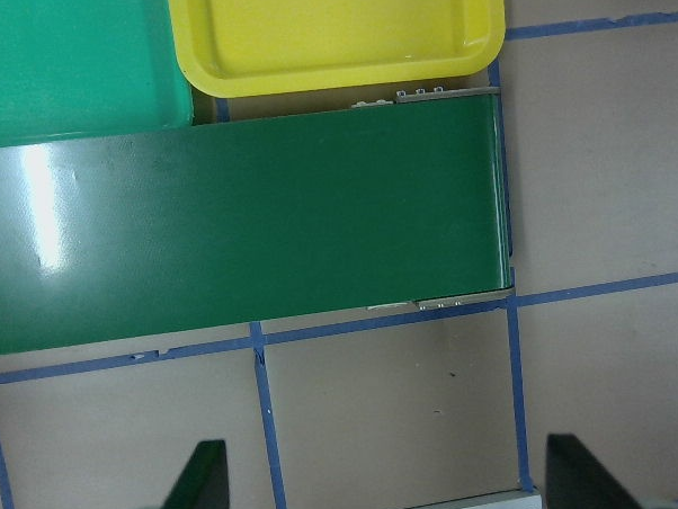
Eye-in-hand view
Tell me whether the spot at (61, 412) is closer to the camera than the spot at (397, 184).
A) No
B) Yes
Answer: A) No
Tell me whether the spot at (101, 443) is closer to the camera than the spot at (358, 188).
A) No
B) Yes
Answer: A) No
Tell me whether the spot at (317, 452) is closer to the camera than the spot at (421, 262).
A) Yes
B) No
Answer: B) No
